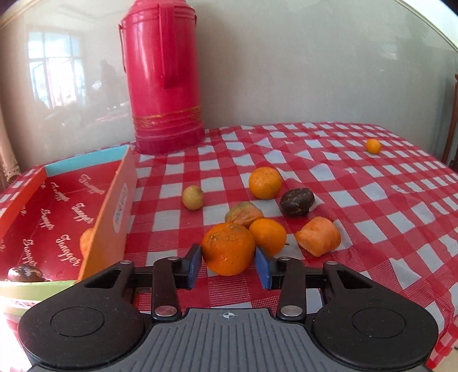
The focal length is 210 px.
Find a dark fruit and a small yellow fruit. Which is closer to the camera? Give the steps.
Dark fruit: at (296, 202), depth ≈ 20.4 cm
Small yellow fruit: at (193, 195), depth ≈ 22.9 cm
Comparison: 20.4 < 22.9
Answer: dark fruit
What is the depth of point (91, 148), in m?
0.481
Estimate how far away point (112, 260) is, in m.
0.148
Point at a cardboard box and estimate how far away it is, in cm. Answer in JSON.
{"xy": [73, 195], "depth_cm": 27.2}
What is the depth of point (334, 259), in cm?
16.7
